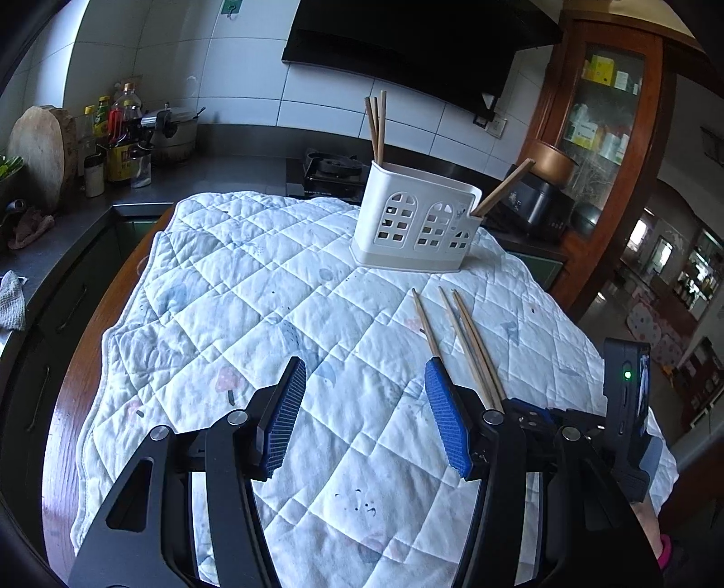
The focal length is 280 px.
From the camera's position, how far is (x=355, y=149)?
101.0 cm

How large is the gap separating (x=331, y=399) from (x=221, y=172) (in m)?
0.749

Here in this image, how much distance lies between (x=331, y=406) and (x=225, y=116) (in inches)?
42.26

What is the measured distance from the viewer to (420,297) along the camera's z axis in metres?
0.379

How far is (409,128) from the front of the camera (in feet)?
3.329

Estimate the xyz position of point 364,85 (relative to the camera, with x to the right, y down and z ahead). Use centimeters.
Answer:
(-0.2, -79.5, 85.9)

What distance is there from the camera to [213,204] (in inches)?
18.12

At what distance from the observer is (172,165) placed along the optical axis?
26.41 inches

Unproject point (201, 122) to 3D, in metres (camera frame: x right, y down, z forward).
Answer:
(-0.619, -0.643, 0.777)

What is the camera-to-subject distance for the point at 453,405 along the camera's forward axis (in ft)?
0.268

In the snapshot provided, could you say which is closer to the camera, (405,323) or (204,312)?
(204,312)

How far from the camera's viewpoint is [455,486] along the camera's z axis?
6.99 inches

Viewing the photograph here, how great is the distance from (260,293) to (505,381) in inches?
11.96

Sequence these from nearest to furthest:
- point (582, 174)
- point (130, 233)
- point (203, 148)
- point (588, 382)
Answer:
1. point (588, 382)
2. point (130, 233)
3. point (203, 148)
4. point (582, 174)

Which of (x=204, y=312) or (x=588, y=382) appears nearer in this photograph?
(x=204, y=312)

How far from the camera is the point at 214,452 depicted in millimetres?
57

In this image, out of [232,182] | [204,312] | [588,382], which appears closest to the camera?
[204,312]

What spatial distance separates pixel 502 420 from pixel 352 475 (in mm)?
150

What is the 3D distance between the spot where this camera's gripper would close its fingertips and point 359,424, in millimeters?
109

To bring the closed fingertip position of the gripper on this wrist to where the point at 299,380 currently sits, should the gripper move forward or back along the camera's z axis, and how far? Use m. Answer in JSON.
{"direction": "back", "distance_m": 0.021}

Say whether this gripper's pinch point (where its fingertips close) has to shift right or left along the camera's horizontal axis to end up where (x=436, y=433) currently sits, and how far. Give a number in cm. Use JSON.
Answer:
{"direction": "right", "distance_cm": 6.3}

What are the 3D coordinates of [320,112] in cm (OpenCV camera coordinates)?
(-17.1, -68.6, 89.6)

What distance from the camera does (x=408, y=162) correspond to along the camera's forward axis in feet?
3.588

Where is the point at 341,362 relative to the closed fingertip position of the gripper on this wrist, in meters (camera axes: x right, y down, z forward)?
(-0.022, 0.031, 0.127)

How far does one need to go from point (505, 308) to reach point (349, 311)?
26.7 centimetres

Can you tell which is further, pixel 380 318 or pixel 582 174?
pixel 582 174

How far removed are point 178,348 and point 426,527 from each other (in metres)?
0.260
